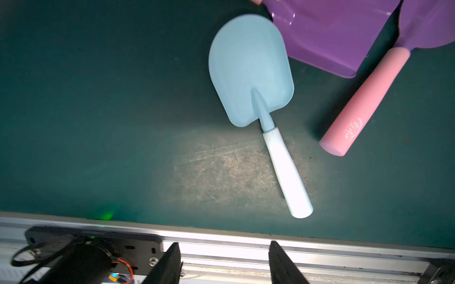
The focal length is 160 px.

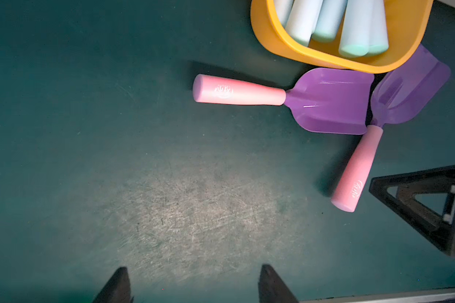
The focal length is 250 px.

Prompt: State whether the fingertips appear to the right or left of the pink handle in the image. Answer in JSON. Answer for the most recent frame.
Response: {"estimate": "left"}

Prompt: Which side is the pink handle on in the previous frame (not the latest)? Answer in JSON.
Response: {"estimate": "right"}

